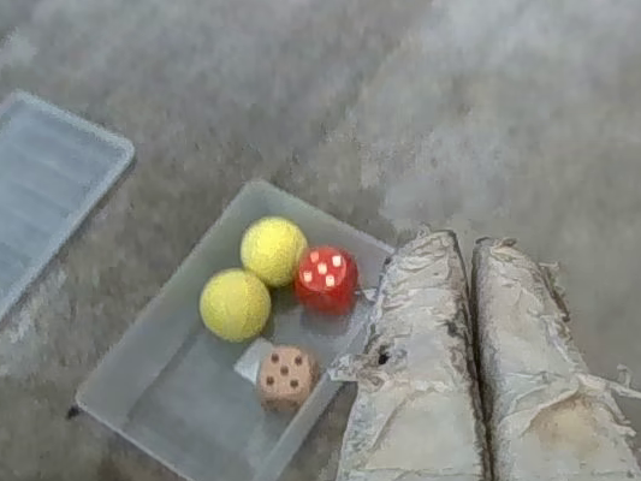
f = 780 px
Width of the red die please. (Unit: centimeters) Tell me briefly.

roughly 5.8 centimeters

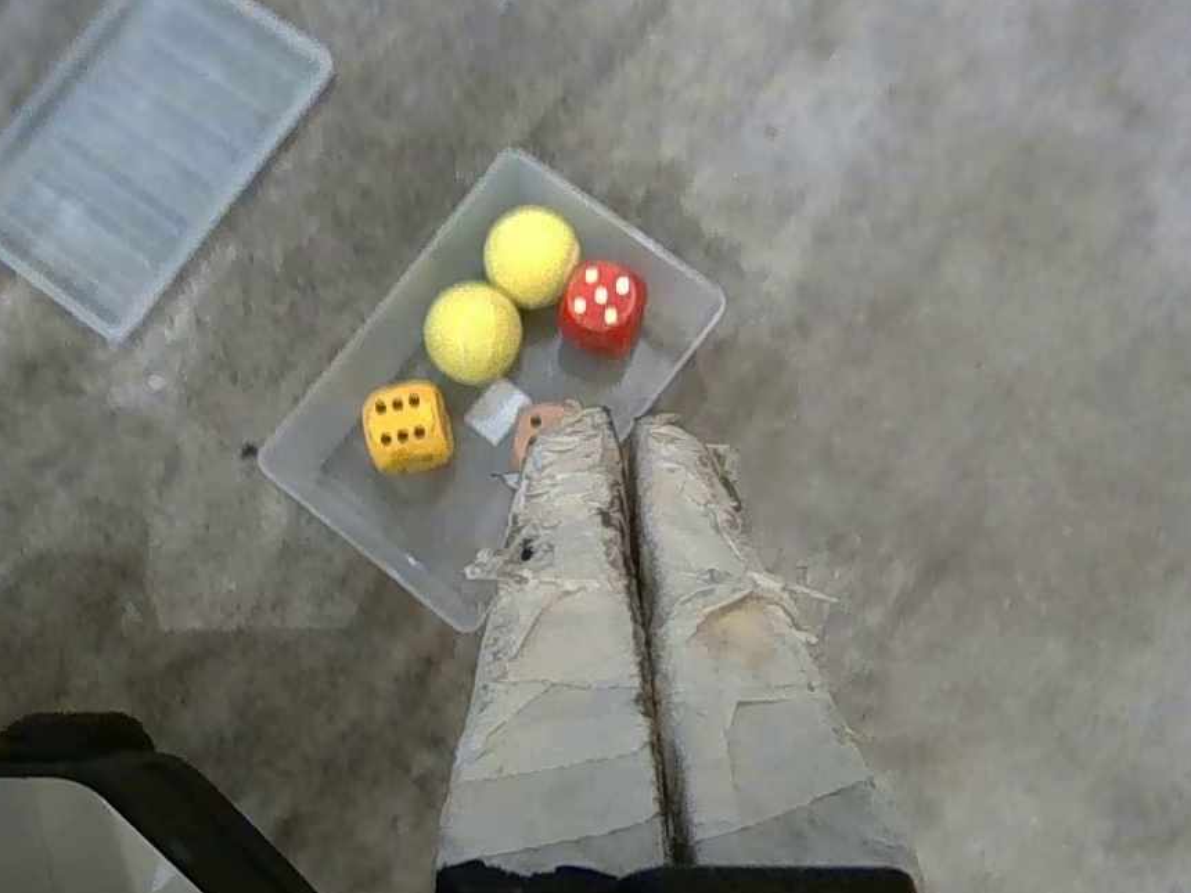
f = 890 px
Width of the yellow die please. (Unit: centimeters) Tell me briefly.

roughly 5.6 centimeters

